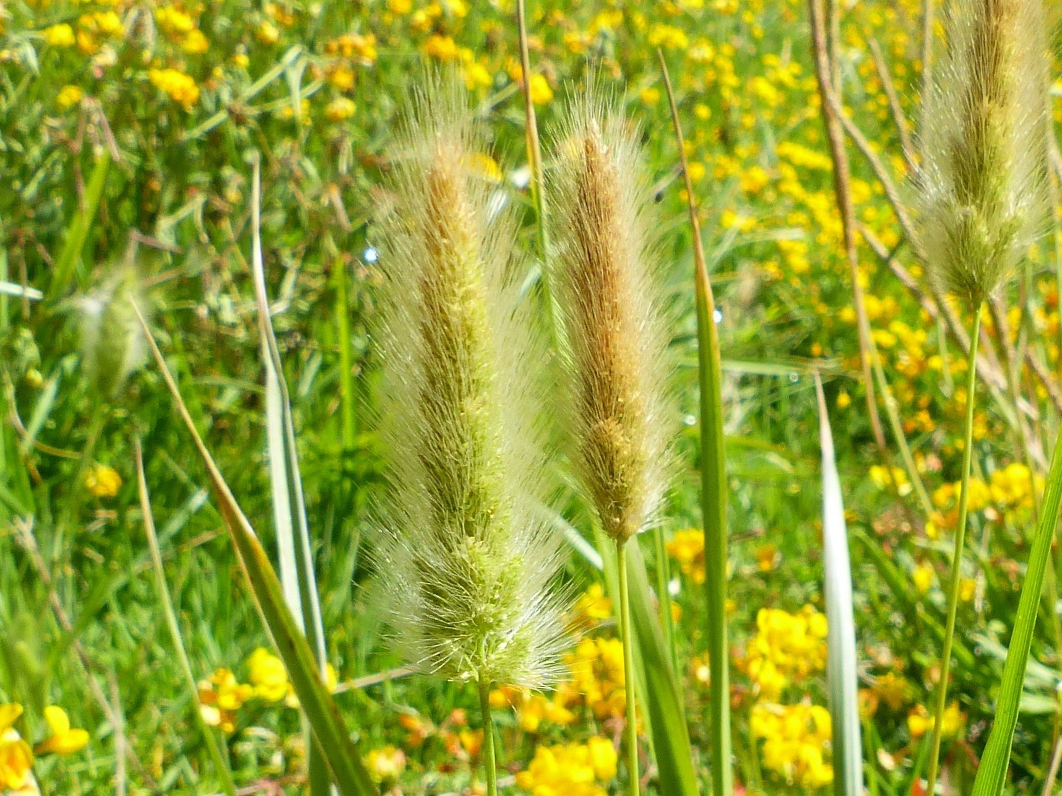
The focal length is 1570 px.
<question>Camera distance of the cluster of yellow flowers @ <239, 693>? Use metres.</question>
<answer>approx. 0.312 metres</answer>
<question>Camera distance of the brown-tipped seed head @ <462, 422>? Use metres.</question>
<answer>approx. 0.215 metres</answer>
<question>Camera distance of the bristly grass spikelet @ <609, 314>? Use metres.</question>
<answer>approx. 0.220 metres</answer>
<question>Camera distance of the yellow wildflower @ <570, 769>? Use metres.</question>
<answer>approx. 0.289 metres</answer>
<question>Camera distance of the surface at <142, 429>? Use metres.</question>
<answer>approx. 0.447 metres</answer>
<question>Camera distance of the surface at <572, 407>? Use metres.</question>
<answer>approx. 0.226 metres</answer>
